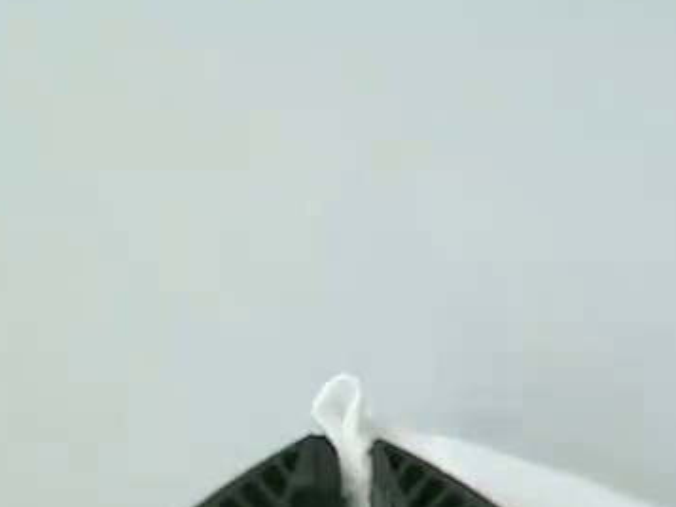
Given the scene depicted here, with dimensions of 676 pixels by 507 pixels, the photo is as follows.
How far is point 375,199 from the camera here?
28.0cm

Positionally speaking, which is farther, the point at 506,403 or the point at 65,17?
the point at 65,17

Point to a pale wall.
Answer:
[402,95]

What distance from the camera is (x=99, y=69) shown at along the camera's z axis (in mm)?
310

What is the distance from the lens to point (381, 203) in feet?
0.92

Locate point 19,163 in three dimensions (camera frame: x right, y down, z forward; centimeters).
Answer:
(-10.6, -3.0, 30.0)

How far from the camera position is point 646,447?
0.26 metres

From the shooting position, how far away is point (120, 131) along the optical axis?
0.30 m

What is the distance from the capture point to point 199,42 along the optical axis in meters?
0.30

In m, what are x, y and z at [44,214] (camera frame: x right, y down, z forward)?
(-0.097, -0.012, 0.295)

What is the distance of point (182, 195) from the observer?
29.0cm

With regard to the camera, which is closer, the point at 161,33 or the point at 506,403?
the point at 506,403

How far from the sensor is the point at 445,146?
27.5cm

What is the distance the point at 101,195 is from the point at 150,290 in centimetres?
3.7

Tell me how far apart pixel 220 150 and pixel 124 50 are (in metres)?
0.05

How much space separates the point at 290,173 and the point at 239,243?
0.03 metres
